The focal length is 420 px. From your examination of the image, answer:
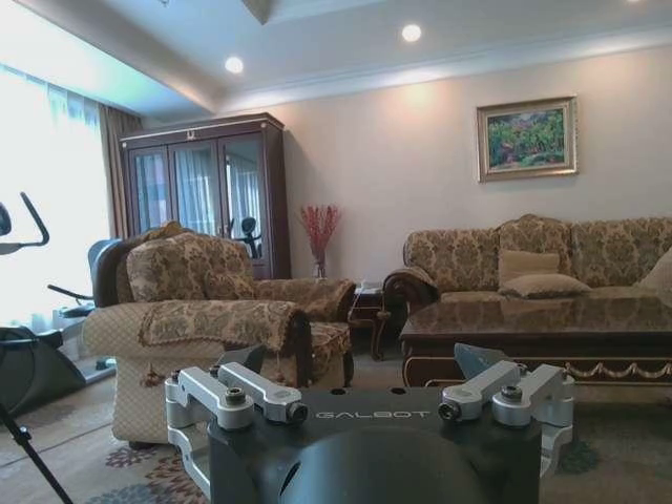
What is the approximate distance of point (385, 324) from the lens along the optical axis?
3105 millimetres

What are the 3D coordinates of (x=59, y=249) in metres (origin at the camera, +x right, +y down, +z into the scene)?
(-2.386, -0.073, 3.522)

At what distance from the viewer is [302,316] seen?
1.680 m

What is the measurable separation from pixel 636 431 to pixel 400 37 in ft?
10.118

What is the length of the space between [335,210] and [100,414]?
246.2 centimetres

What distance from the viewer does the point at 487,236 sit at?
338.1 cm

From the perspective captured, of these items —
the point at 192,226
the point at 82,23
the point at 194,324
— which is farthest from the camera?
the point at 192,226

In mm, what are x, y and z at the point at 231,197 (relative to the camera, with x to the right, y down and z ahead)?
(-972, -551, 3800)

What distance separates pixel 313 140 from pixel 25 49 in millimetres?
2261

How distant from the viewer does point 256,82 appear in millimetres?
4051

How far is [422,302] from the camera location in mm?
2883

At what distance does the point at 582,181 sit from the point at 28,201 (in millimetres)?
3930

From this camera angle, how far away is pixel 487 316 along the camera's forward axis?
1.935 metres

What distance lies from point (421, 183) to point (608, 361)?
2491mm

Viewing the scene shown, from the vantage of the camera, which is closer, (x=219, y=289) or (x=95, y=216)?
(x=219, y=289)

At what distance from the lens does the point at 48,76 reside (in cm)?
326.8

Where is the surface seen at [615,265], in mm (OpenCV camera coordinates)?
(2081, 54, 3060)

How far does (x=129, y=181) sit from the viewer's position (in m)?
4.081

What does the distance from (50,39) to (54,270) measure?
179.6 centimetres

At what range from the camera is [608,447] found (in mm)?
1654

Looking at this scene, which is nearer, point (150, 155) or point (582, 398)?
point (582, 398)

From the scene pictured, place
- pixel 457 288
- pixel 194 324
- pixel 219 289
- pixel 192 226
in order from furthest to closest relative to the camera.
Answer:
pixel 192 226, pixel 457 288, pixel 219 289, pixel 194 324

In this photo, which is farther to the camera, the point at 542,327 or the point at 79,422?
the point at 79,422
